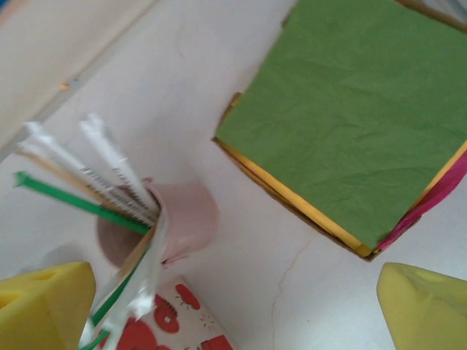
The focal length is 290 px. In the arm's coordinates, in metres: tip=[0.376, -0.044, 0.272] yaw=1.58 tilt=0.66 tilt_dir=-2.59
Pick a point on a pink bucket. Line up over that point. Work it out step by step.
Pink bucket: at (188, 207)
Where the gripper would land: (311, 225)
Gap right in the image ≈ -0.127 m
Gap up in the image ≈ 0.016 m
Image right, in the arm's axes = (cos(yaw), sin(yaw)) = (cos(1.58), sin(1.58)) = (-0.009, 1.000)
Image up, in the arm's axes = (-sin(yaw), cos(yaw)) = (-1.000, -0.009)
Move = gap right × image right + gap up × image up = -0.127 × (-0.009, 1.000) + 0.016 × (-1.000, -0.009) = (-0.015, -0.127) m
New position = tip + move = (0.376, -0.044) + (-0.015, -0.127) = (0.361, -0.171) m
Length of the move = √((-0.015)² + (-0.127)²) = 0.128 m
Lined up to begin with (within 0.02 m)? 0.128 ≥ 0.02, so no
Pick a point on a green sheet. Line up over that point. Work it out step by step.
Green sheet: at (351, 113)
Where the gripper would land: (311, 225)
Gap right in the image ≈ 0.039 m
Gap up in the image ≈ 0.109 m
Image right, in the arm's axes = (cos(yaw), sin(yaw)) = (cos(1.58), sin(1.58)) = (-0.009, 1.000)
Image up, in the arm's axes = (-sin(yaw), cos(yaw)) = (-1.000, -0.009)
Move = gap right × image right + gap up × image up = 0.039 × (-0.009, 1.000) + 0.109 × (-1.000, -0.009) = (-0.109, 0.038) m
New position = tip + move = (0.376, -0.044) + (-0.109, 0.038) = (0.267, -0.006) m
Length of the move = √((-0.109)² + 0.038²) = 0.115 m
Lined up to begin with (within 0.02 m)? 0.115 ≥ 0.02, so no
